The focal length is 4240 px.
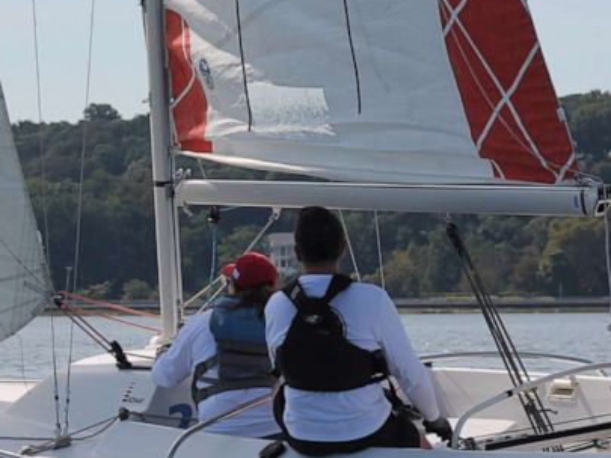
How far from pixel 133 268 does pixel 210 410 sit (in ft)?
137

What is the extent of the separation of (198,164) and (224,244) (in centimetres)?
832

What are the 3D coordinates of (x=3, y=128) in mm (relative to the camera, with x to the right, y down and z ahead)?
(-1483, -493, 20901)

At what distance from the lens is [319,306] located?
1630 cm

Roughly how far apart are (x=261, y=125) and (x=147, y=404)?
1.50 m

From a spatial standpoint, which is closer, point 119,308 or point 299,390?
point 299,390

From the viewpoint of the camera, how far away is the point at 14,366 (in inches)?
2627

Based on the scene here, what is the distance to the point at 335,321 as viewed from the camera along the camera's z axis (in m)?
16.3

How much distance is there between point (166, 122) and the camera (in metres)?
20.9

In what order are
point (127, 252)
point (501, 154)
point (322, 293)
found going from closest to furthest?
point (322, 293)
point (501, 154)
point (127, 252)

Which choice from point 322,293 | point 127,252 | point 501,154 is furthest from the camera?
point 127,252

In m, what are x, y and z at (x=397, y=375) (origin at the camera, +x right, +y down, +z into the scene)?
(0.35, 0.57, 16.32)

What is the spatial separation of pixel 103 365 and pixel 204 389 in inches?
92.3

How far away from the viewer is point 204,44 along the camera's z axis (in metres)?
20.6

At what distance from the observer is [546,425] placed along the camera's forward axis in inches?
746

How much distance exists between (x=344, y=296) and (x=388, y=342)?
25cm

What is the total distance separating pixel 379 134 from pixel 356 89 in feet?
0.88

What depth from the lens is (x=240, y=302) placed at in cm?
1823

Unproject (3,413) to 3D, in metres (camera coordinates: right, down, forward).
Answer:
(-1.49, 0.91, 20.99)

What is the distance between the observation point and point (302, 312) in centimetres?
1635

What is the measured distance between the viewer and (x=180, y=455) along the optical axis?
1778 cm

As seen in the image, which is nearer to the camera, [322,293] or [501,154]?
[322,293]

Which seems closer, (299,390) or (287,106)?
(299,390)
